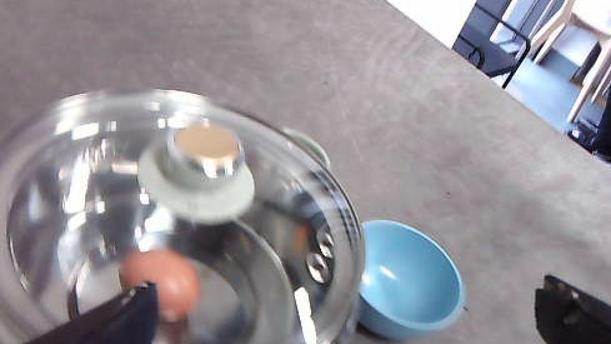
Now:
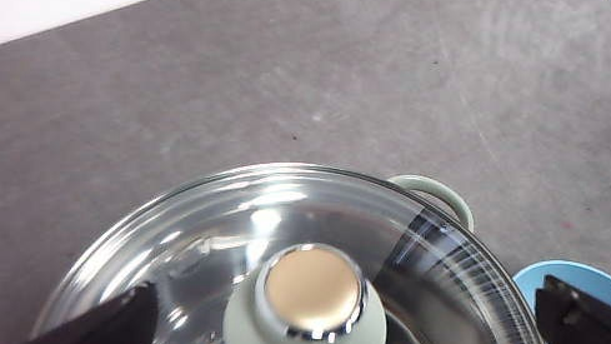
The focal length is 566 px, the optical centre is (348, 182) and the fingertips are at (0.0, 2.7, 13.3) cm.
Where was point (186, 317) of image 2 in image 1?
[104, 203]
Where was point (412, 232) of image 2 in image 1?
[278, 161]
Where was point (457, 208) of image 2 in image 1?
[320, 155]
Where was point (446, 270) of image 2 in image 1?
[297, 187]
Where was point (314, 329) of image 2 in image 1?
[205, 166]
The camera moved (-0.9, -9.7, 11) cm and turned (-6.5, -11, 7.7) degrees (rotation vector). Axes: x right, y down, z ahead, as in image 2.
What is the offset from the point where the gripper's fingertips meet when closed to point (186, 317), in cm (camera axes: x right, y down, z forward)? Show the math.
Match in image 1: (104, 203)
Lens distortion: small
Corrected for the turn = (104, 203) rotated by (6.5, 11, -7.7) degrees = (225, 163)
Disparity in y = 163 - 317 = -154 px
Pixels from centre = 163 - 182 = -19 px
Depth = (focal length · move down - pixels from centre · move ahead) / disparity = (566 · (-9.7) - (-19) · 11) / (-154) = (-5490.2 - (-209)) / (-154) = -5281.2 / (-154) = 34.3 cm
Right of the camera = (x - centre x) · depth / focal length = (186 - 348) · 34.3 / 566 = -9.8 cm
Down from the camera = (y - centre y) · depth / focal length = (317 - 182) · 34.3 / 566 = 8.2 cm
From the fingertips = (right, down, depth) - fingertips = (-9.8, 8.2, 34.3) - (0.0, 2.7, 13.3) = (-9.8, 5.5, 21.0) cm
If I closed now, would that point be between the fingertips? no
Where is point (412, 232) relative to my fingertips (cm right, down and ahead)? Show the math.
Match in image 1: (278, 161)
Lens distortion: small
Corrected for the turn = (278, 161) rotated by (6.5, 11, -7.7) degrees = (380, 99)
Disparity in y = 99 - 232 = -133 px
Pixels from centre = 99 - 182 = -83 px
Depth = (focal length · move down - pixels from centre · move ahead) / disparity = (566 · (-9.7) - (-83) · 11) / (-133) = (-5490.2 - (-913)) / (-133) = -4577.2 / (-133) = 34.4 cm
Right of the camera = (x - centre x) · depth / focal length = (412 - 348) · 34.4 / 566 = 3.9 cm
Down from the camera = (y - centre y) · depth / focal length = (232 - 182) · 34.4 / 566 = 3.0 cm
From the fingertips = (right, down, depth) - fingertips = (3.9, 3.0, 34.4) - (0.0, 2.7, 13.3) = (3.9, 0.3, 21.1) cm
If I closed now, would that point be between the fingertips? no
